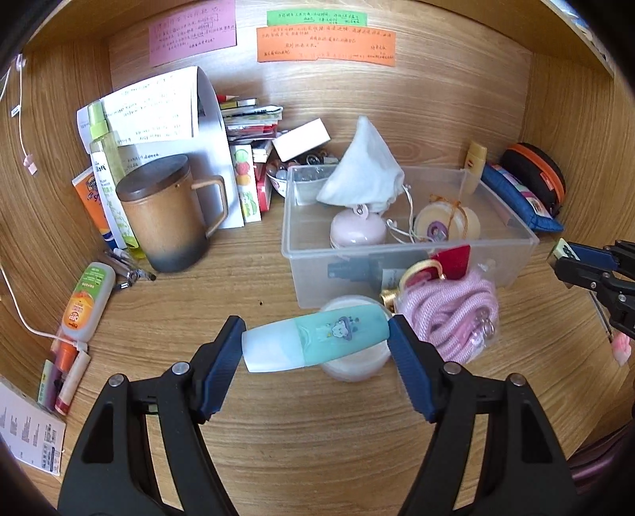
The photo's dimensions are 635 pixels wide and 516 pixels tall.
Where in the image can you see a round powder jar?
[355,365]

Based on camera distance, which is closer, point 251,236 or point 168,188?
point 168,188

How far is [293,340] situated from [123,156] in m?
0.293

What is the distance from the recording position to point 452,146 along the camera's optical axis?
1.239ft

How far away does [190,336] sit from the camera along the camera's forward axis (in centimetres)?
19.6

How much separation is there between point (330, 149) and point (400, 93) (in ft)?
0.510

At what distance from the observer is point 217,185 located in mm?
254

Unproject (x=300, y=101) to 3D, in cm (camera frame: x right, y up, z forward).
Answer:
(-2.6, 23.9, 31.8)

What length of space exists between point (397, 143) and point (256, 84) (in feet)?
0.827

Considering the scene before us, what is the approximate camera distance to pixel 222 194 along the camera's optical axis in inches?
9.59

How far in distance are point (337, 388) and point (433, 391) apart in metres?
0.118

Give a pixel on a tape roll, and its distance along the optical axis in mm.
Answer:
[447,224], 223 mm

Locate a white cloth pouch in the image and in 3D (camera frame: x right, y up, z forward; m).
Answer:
(363, 167), at (0.044, 0.085, 0.219)

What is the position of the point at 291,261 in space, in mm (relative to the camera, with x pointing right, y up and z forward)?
(-19, -3, 175)

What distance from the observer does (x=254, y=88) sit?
0.296 m

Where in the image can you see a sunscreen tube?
[85, 302]

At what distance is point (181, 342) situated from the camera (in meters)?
0.191

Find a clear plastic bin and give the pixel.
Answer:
[409,262]

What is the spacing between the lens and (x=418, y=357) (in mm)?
81

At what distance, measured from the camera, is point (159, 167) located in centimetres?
21.0

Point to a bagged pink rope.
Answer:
(453,318)

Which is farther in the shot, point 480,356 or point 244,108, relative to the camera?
point 244,108

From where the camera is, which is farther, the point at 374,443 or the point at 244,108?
the point at 244,108
